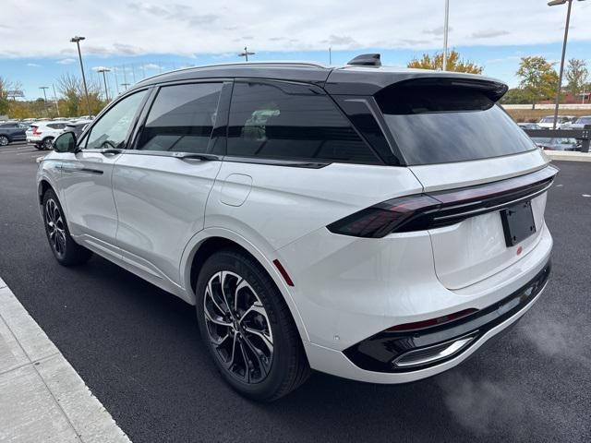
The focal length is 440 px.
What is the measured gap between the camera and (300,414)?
2379mm

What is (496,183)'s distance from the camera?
1.99m

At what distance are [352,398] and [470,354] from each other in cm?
84

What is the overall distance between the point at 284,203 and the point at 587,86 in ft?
268

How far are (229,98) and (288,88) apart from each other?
19.0 inches

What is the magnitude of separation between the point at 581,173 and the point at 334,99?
10684 mm

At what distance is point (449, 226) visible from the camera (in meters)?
1.80

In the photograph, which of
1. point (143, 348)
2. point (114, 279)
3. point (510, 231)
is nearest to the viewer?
point (510, 231)

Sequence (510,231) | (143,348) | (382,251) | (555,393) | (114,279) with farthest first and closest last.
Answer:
(114,279) > (143,348) > (555,393) > (510,231) > (382,251)

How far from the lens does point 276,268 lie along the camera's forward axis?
6.73 feet

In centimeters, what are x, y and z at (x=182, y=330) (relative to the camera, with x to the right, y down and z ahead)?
(-84, 81, 328)

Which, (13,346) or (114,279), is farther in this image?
(114,279)

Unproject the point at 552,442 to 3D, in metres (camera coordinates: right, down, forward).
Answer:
(1.24, 1.07, 2.14)

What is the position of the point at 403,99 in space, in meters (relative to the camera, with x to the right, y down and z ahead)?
(0.49, -0.55, 2.00)

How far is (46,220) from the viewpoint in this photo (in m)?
4.80

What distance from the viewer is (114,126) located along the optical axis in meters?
3.61

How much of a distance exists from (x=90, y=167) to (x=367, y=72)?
102 inches

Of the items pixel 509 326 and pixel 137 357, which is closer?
pixel 509 326

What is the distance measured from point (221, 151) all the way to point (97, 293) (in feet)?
7.32

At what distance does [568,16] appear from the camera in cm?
2155

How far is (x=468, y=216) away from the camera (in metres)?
1.83

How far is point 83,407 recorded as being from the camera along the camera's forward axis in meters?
2.42

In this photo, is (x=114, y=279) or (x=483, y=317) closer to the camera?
(x=483, y=317)
